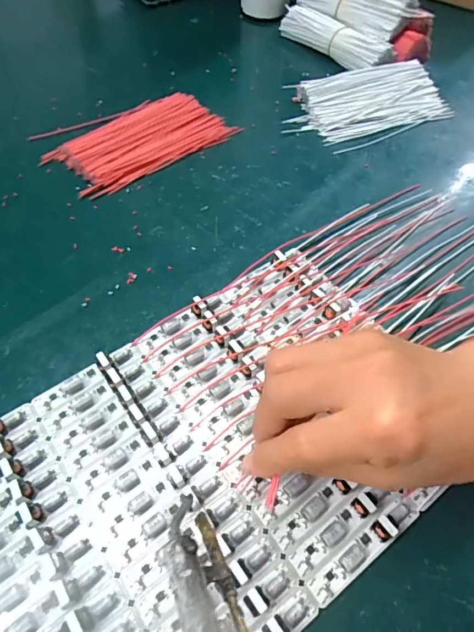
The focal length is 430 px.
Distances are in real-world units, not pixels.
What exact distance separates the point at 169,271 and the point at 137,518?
7.02 inches

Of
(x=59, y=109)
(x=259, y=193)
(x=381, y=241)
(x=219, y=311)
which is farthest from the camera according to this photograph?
(x=59, y=109)

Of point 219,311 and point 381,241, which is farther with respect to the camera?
point 381,241

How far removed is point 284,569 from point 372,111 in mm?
431

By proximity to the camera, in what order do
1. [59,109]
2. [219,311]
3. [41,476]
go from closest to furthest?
[41,476] → [219,311] → [59,109]

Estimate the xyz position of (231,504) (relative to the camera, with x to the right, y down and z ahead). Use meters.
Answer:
(-0.003, 0.105, 0.239)

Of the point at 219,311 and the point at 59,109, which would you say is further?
the point at 59,109

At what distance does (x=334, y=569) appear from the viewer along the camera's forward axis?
22.6cm

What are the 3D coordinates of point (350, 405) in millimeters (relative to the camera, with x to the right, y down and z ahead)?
(48, 37, 180)

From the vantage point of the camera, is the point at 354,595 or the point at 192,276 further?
the point at 192,276

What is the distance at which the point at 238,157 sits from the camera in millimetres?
416

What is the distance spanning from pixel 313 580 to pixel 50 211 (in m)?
0.34

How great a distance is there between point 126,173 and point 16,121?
139 millimetres

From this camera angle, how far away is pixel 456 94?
469 millimetres

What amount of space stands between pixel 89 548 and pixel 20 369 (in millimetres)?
127

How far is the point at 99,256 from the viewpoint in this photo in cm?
34.3

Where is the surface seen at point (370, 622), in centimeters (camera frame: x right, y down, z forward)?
(6.7, 15.4, 21.6)

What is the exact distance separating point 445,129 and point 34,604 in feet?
1.71

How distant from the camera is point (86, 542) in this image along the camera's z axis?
0.23 meters

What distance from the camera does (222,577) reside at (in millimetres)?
171

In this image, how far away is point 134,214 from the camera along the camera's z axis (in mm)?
369

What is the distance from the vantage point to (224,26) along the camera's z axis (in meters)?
0.56

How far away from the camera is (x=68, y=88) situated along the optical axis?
0.47 metres
